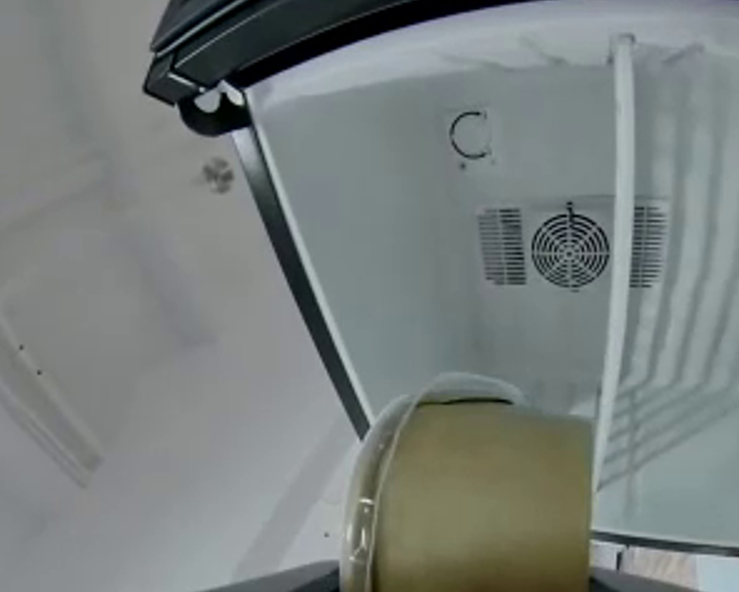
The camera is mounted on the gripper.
In this image, the depth of the container at pixel (465, 588) is roughly 2.5 in.
In this image, the depth of the fridge at pixel (660, 238) is roughly 11.7 in.
In this image, the depth of pixel (283, 443) is roughly 64.9 in.
In this image, the depth of pixel (680, 273) is roughly 11.7 in.
In this image, the depth of pixel (290, 538) is roughly 54.1 in.
In this image, the depth of pixel (460, 101) is roughly 13.6 in.
The distance between the lens and pixel (503, 508) is 2.8 in.
